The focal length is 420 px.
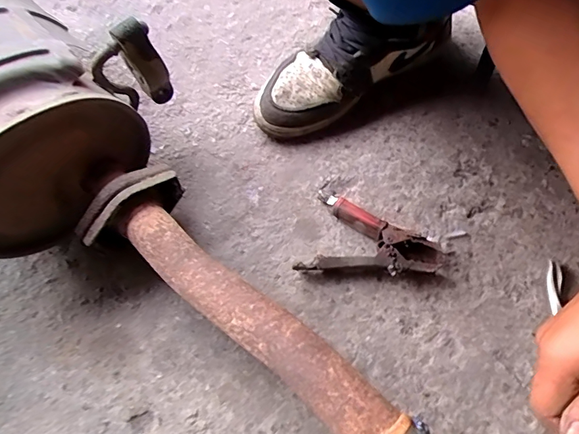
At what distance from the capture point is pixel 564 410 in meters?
0.26

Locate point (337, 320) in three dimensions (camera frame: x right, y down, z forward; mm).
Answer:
(46, 98, 401)

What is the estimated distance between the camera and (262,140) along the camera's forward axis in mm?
495

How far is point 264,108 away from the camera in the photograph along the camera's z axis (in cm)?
47.6

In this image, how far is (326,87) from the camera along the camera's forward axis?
0.46m

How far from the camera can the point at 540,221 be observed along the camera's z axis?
428mm

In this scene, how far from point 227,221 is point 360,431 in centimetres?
25.0

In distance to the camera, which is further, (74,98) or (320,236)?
(320,236)

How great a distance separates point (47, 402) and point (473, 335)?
0.39 meters

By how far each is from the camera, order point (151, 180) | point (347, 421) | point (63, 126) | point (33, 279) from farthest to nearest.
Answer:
point (33, 279), point (151, 180), point (63, 126), point (347, 421)

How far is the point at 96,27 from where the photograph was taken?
22.09 inches

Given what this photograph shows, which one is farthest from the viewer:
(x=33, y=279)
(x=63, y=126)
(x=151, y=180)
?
(x=33, y=279)

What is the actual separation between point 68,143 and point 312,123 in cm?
24.8

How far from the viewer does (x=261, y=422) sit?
1.203 ft

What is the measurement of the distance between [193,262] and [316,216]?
0.15m

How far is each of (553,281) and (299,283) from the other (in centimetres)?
23.3

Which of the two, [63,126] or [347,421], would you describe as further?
[63,126]

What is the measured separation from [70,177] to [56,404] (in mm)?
206

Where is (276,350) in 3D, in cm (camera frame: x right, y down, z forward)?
(-1.0, 9.5, 30.1)

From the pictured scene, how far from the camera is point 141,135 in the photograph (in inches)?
16.85

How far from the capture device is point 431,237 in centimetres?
42.5

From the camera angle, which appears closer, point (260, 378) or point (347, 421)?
point (347, 421)

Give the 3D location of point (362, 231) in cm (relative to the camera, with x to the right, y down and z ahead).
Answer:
(7.2, 1.4, 42.3)
